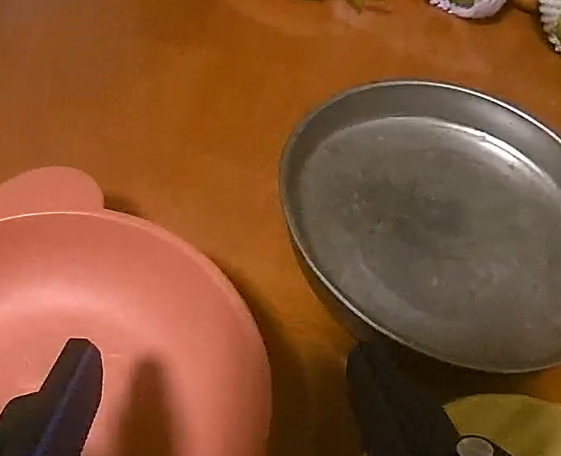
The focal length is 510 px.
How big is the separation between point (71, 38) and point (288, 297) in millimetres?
210

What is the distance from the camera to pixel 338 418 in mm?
145

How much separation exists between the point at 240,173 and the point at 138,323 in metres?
0.083

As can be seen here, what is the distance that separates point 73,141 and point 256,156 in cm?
8.3

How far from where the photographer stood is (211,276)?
5.45 inches

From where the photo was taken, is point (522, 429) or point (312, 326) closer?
point (522, 429)

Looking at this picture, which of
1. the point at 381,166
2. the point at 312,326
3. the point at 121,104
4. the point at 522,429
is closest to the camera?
the point at 522,429

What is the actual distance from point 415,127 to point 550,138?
6.3cm

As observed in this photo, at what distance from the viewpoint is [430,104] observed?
0.725ft

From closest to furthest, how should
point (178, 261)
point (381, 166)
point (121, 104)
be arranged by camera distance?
point (178, 261) < point (381, 166) < point (121, 104)

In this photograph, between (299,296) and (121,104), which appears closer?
(299,296)

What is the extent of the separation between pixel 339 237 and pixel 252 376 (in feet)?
0.248

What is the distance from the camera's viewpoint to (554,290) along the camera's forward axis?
0.175 m

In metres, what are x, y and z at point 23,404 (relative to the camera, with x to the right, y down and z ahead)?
(-0.048, 0.034, 0.084)

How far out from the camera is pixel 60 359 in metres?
0.101

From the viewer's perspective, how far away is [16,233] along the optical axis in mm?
148

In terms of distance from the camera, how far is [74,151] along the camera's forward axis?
21.0 centimetres

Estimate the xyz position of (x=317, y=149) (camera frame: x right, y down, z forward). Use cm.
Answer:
(1.5, -3.1, 20.4)

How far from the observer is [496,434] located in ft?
0.382

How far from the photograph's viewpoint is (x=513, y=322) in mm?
167

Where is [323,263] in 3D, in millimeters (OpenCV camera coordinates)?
(15, 12, 177)

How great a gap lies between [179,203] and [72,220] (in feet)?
0.173
